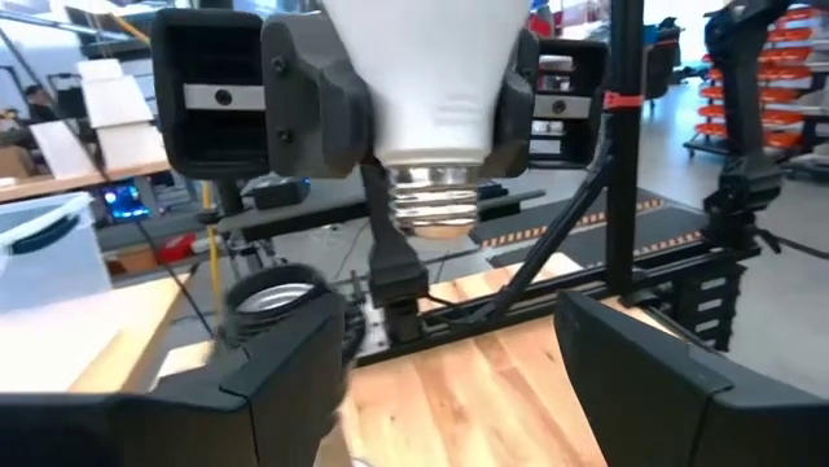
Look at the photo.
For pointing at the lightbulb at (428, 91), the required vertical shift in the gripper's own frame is up.
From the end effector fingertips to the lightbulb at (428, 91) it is 5.9 cm.
